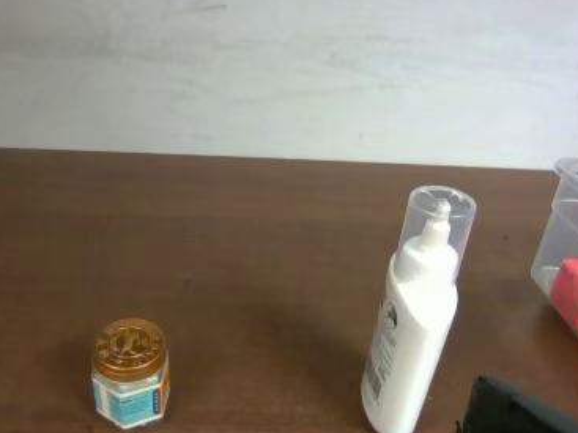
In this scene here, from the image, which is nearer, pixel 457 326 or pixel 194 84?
pixel 457 326

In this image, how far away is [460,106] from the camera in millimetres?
632

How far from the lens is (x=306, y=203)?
1.773ft

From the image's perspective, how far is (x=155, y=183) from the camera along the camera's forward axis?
55.2 centimetres

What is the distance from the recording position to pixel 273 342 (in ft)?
1.159

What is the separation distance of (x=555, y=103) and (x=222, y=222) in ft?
1.385

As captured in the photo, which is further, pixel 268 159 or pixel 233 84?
pixel 268 159

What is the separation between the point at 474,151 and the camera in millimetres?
664

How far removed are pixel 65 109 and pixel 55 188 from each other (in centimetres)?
12.1

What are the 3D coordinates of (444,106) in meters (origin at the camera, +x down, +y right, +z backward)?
(-0.129, 0.180, -0.630)

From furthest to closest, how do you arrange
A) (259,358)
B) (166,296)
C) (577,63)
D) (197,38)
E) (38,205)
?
(577,63), (197,38), (38,205), (166,296), (259,358)

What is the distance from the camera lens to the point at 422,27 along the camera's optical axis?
0.582 metres

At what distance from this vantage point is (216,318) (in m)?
0.368

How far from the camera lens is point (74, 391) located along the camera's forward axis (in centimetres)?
29.6

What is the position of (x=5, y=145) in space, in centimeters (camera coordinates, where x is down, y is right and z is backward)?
(-9.0, -35.8, -60.7)

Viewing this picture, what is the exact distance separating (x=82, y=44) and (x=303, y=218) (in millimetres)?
318

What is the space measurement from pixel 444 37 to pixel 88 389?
51.1 cm

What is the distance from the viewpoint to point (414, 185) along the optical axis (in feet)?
1.981

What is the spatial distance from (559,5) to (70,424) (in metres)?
0.615

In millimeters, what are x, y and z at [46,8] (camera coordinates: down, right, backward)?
(-229, -267, -536)

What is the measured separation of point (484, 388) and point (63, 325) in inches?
12.59

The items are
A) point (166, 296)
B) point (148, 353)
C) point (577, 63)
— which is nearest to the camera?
point (148, 353)

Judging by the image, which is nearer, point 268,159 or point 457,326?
point 457,326
